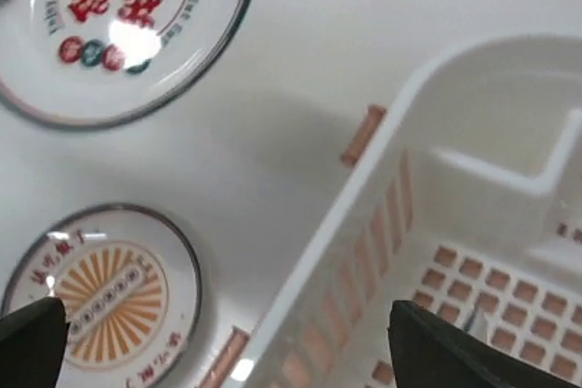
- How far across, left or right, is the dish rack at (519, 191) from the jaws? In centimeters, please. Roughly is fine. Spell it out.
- Right by nineteen centimetres.
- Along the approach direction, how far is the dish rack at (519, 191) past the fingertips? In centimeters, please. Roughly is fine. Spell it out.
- Eighteen centimetres.
